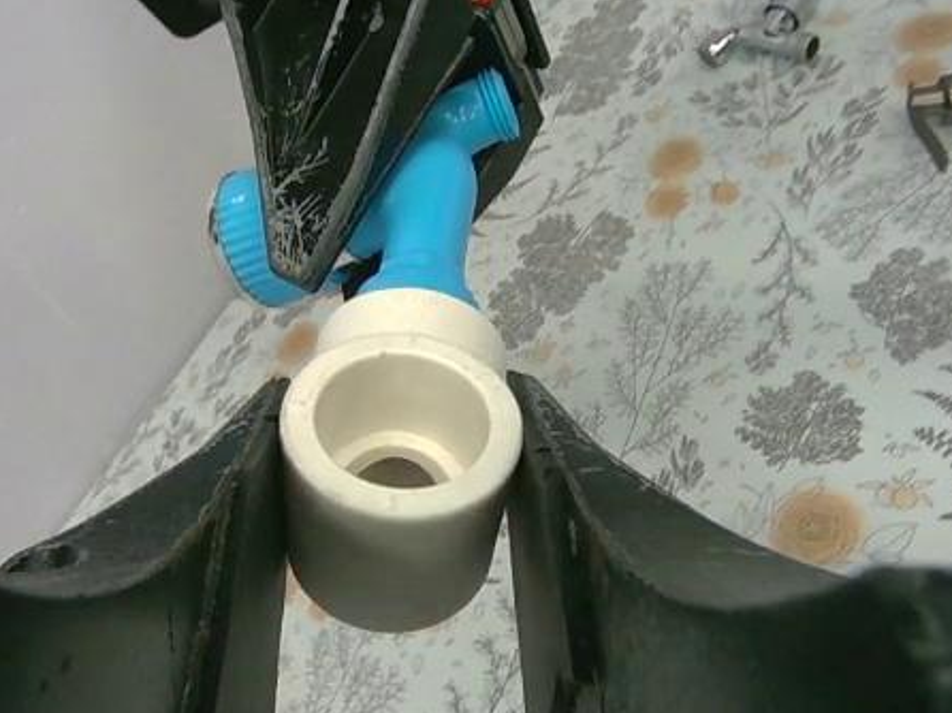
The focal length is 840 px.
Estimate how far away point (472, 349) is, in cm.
14.0
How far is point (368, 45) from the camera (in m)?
0.20
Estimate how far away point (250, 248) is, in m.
0.21
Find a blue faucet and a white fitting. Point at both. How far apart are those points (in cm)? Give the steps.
Blue faucet: pixel (419, 216), depth ~ 19.1 cm
White fitting: pixel (400, 419), depth ~ 13.9 cm
Difference across the image ~ 3.8 cm
Depth difference = 19.1 - 13.9 = 5.2 cm
Distance = sqrt(difference across the image**2 + depth difference**2) = sqrt(3.8**2 + 5.2**2) = 6.4 cm
